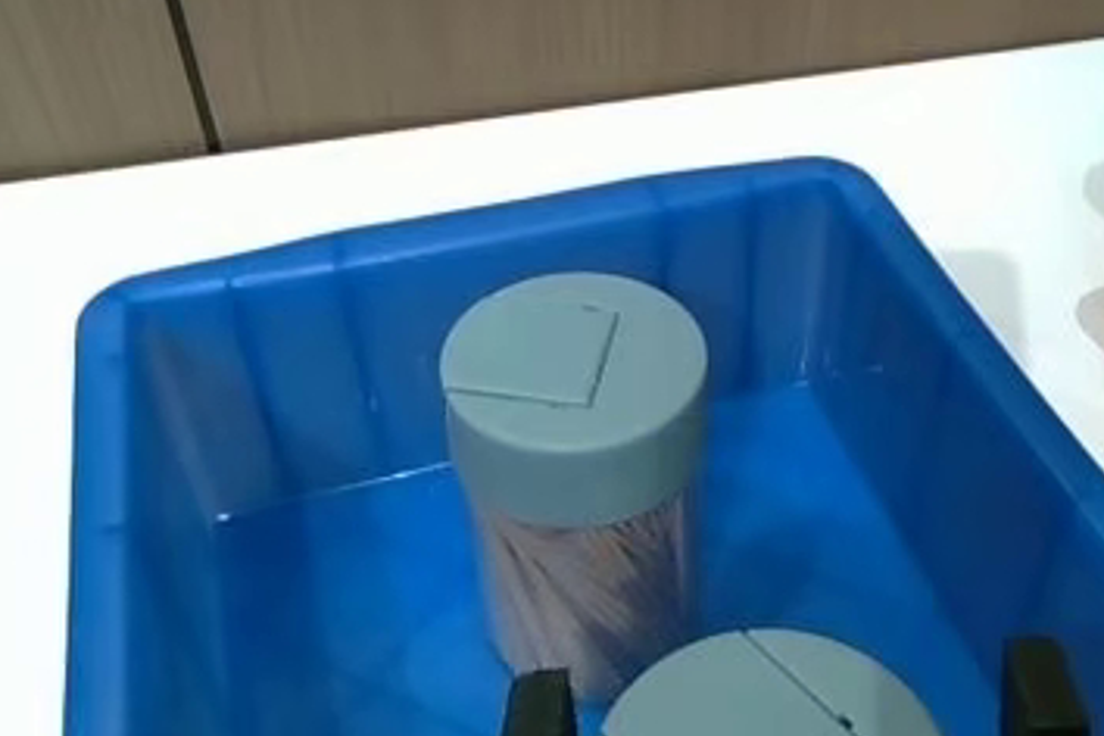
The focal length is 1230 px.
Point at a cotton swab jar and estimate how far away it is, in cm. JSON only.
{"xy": [569, 369], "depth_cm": 21.1}
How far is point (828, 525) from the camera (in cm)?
29.6
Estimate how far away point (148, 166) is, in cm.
40.7
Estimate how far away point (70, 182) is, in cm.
39.5
